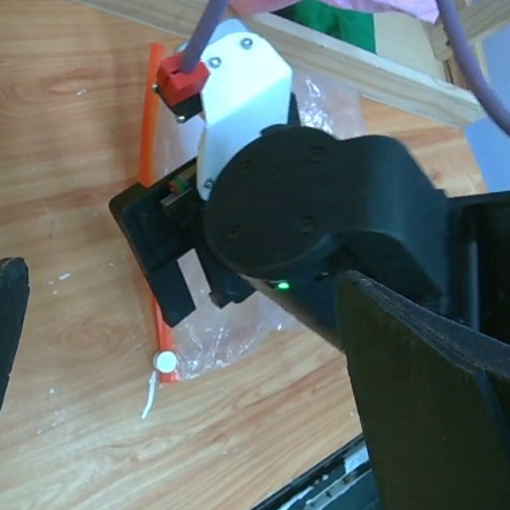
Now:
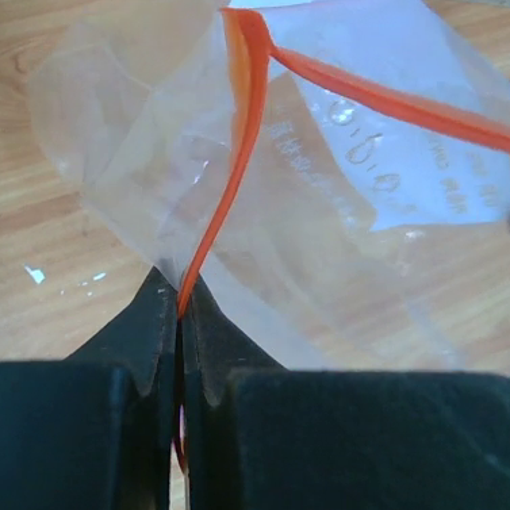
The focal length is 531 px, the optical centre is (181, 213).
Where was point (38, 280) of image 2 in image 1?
hidden
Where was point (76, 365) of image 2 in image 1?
on the gripper
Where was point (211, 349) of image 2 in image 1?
on the gripper
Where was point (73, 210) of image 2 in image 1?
[40, 214]
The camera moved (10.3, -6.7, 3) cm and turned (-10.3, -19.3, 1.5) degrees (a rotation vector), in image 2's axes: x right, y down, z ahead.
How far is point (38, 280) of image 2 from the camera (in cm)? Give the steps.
Match in image 1: hidden, so can't triangulate
Estimated depth ≈ 35.4 cm
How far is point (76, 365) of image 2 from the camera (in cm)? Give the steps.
Match in image 1: it moves with the camera, so can't triangulate
Estimated depth ≈ 3.5 cm
